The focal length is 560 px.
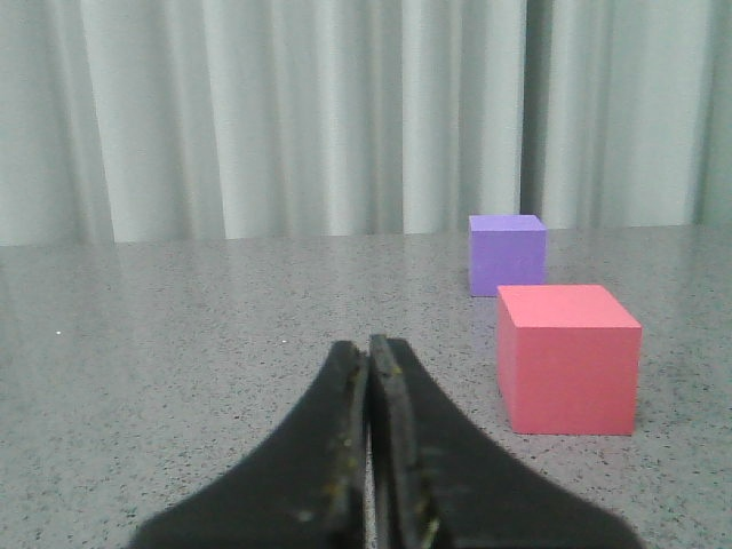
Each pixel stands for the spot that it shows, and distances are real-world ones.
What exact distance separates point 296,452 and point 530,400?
0.785 feet

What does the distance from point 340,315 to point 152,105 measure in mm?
407

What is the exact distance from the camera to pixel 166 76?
69.2 cm

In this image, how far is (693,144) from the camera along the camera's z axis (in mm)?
678

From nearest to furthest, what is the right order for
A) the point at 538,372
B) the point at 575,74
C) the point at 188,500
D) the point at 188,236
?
1. the point at 188,500
2. the point at 538,372
3. the point at 575,74
4. the point at 188,236

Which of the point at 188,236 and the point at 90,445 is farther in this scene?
the point at 188,236

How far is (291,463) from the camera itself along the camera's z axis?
0.071 m

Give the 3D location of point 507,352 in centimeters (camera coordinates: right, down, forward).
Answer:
(7.8, 5.7, 31.1)

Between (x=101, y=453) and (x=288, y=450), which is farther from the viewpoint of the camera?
(x=101, y=453)

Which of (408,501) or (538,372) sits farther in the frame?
(538,372)

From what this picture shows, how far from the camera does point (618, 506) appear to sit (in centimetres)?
24.2

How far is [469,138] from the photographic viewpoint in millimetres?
705

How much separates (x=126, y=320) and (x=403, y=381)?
1.406 ft

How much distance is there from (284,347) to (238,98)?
15.15 inches

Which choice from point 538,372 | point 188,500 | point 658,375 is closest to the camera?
point 188,500

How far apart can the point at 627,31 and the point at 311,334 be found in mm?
538

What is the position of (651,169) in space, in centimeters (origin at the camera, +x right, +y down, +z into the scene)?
(35.4, -9.8, 70.3)

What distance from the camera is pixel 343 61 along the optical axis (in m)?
0.661

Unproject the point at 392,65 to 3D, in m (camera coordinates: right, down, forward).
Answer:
(0.031, -0.221, 0.680)

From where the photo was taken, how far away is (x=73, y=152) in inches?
28.37

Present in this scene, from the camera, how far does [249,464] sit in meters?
0.071

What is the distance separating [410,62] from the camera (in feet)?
2.168

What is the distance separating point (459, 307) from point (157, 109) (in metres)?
0.463
